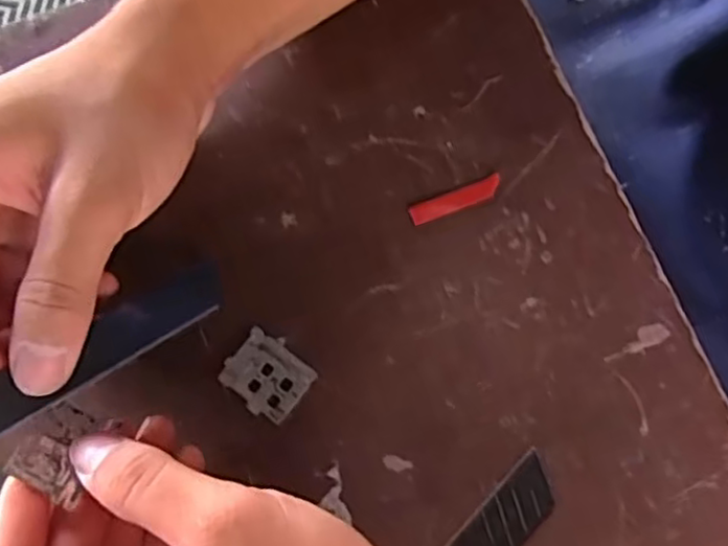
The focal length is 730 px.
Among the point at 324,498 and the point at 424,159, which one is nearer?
the point at 324,498

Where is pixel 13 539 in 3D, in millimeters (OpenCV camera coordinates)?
(-100, 76, 209)

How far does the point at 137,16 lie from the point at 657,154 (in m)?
0.301

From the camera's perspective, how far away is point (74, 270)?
0.213 m

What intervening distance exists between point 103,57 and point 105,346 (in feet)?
0.316

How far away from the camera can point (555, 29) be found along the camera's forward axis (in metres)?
0.426

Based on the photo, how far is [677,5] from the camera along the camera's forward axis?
1.333ft

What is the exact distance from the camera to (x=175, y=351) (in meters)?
0.269

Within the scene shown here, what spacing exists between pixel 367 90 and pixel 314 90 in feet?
0.070

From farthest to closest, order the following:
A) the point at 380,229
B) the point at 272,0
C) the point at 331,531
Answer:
the point at 380,229
the point at 272,0
the point at 331,531

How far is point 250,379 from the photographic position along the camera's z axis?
10.47 inches

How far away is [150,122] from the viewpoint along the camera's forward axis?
222 millimetres

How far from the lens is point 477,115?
0.291m

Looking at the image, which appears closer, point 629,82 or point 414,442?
point 414,442

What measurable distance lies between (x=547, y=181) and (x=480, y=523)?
0.426 feet

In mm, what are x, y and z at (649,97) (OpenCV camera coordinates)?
(159, -98, 406)

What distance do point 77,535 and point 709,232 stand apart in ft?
1.156

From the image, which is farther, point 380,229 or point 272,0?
point 380,229

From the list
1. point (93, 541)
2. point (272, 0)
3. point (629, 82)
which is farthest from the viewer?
point (629, 82)

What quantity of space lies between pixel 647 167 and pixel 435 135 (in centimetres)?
18.6

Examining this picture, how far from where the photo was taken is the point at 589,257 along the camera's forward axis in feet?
0.904

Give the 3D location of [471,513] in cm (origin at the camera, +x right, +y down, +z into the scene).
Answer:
(3.7, 8.4, 25.4)

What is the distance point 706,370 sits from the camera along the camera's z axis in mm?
264
